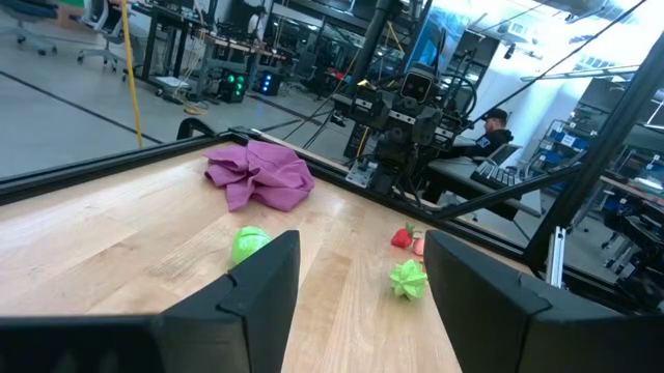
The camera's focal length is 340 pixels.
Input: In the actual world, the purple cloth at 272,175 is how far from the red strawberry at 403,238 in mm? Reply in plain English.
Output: The distance from the purple cloth at 272,175 to the red strawberry at 403,238 is 247 mm.
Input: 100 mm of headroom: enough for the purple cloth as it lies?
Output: yes
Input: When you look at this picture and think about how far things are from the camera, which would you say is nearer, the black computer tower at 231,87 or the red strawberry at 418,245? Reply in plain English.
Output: Comparing the black computer tower at 231,87 and the red strawberry at 418,245, the smaller distance from the camera belongs to the red strawberry.
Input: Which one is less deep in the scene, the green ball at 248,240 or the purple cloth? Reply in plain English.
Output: In this photo, of the green ball at 248,240 and the purple cloth, the one closer to the camera is the green ball.
